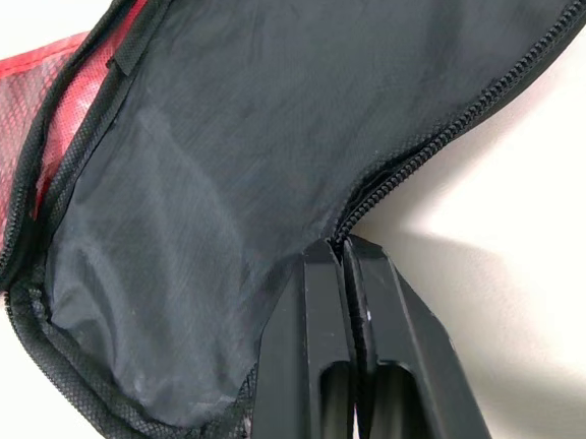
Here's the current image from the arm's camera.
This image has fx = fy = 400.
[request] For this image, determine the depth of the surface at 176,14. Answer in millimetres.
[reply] Around 160 millimetres.
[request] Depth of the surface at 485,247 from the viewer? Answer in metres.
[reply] Estimated at 0.095 metres.
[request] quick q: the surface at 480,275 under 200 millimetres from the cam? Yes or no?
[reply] Yes.
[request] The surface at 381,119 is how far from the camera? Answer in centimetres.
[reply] The camera is 10.3 centimetres from the surface at 381,119.
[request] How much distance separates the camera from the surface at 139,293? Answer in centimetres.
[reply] The camera is 12.1 centimetres from the surface at 139,293.
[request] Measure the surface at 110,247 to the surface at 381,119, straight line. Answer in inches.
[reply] ~3.8 inches
